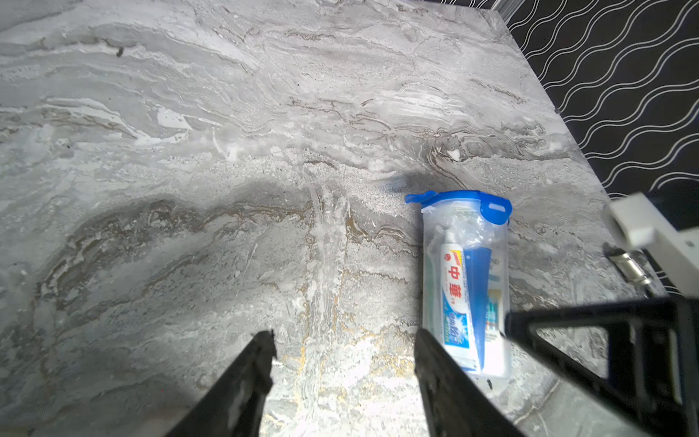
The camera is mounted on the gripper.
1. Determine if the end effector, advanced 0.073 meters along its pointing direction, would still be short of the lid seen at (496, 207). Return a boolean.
true
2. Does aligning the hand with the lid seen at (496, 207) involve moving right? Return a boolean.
true
